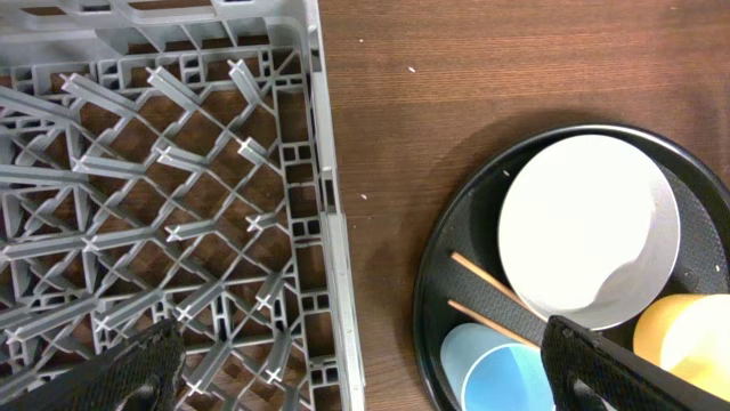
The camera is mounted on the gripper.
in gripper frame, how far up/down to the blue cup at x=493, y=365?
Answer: Down: 193 millimetres.
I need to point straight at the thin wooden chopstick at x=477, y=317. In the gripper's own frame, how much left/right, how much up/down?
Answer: Right: 107 millimetres, down: 181 millimetres.
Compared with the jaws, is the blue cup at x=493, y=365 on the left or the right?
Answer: Right.
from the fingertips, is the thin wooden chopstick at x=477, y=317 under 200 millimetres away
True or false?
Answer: False.
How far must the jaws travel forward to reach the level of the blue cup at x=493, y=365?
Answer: 156 millimetres.
